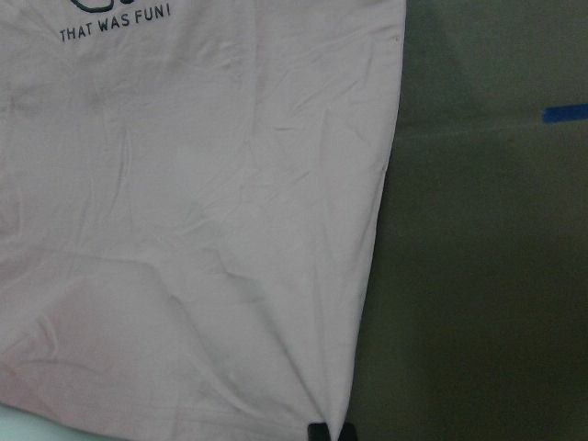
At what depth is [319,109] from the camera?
0.30 metres

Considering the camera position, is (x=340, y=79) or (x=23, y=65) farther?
(x=23, y=65)

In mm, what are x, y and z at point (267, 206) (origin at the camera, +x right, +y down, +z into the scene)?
(-19, -9, 296)

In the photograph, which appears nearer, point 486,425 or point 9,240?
point 486,425

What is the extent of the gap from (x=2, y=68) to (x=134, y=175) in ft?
0.58

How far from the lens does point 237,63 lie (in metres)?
0.33

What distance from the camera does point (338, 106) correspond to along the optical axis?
0.30 m

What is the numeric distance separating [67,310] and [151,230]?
0.09 m

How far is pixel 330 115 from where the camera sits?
0.30m

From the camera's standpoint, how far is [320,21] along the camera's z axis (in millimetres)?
310

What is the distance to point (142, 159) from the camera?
351mm

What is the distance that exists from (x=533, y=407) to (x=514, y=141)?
0.18m

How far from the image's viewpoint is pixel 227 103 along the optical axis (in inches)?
13.07

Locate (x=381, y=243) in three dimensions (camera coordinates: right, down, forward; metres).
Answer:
(0.064, 0.018, 0.312)

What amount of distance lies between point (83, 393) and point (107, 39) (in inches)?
11.24

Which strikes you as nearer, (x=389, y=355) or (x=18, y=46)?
(x=389, y=355)

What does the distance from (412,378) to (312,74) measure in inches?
9.09

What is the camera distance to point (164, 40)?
0.34 meters

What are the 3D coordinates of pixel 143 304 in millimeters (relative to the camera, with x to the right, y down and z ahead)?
(-113, 64, 319)

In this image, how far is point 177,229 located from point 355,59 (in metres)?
0.18

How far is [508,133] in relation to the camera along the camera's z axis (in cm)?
28.8
